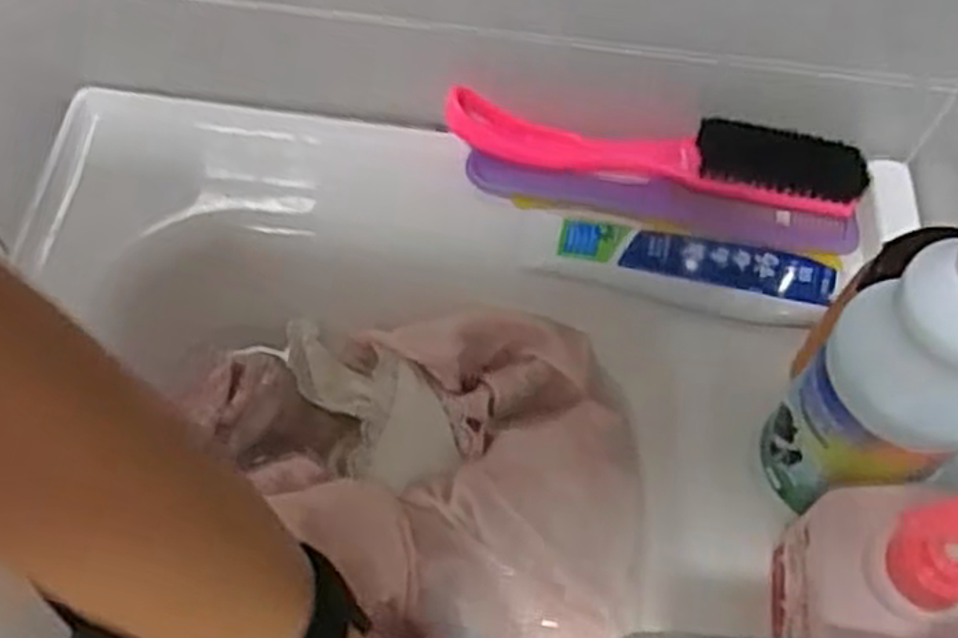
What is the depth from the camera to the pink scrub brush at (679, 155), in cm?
54.0
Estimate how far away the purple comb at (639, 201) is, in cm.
54.5
